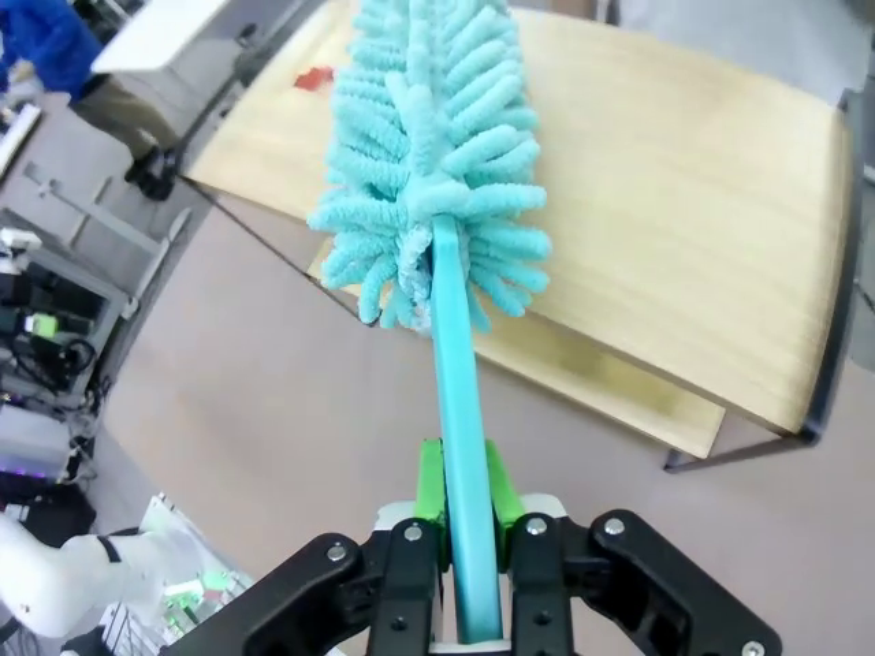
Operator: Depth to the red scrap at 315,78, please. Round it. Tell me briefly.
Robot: 0.29 m, roughly.
